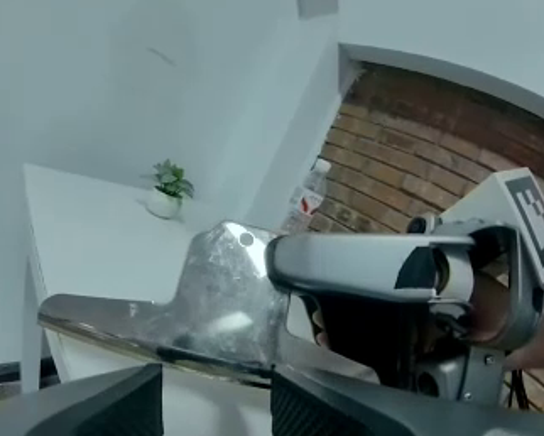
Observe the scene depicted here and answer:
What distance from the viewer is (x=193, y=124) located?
2.104 feet

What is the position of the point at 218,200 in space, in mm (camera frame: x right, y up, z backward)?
(-168, 59, -807)

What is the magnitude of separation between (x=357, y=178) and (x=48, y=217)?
2.625 ft

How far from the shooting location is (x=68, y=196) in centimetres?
28.4

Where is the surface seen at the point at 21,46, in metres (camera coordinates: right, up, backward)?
(-0.412, 0.325, -0.272)

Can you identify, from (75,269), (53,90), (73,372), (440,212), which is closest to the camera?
(73,372)

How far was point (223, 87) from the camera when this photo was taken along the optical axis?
0.667 meters

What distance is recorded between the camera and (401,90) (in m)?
0.780

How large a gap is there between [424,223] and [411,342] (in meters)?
0.088

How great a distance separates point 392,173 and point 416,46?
36.9 centimetres

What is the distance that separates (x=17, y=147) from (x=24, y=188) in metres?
0.198

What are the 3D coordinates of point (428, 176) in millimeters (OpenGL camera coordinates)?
(453, 124, -715)

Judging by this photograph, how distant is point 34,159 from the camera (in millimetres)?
369

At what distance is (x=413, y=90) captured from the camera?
2.501 ft

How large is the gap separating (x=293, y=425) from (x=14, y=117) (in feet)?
1.943

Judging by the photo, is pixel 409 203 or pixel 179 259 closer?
pixel 179 259

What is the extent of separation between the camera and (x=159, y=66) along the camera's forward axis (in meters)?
0.507

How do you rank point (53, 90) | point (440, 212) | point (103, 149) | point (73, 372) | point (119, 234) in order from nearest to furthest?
point (73, 372), point (119, 234), point (53, 90), point (103, 149), point (440, 212)

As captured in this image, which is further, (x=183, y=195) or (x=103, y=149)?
(x=103, y=149)

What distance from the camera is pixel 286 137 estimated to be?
753 millimetres

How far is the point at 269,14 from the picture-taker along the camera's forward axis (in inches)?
26.54

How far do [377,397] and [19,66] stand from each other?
2.003ft

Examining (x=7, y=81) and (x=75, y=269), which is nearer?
(x=75, y=269)
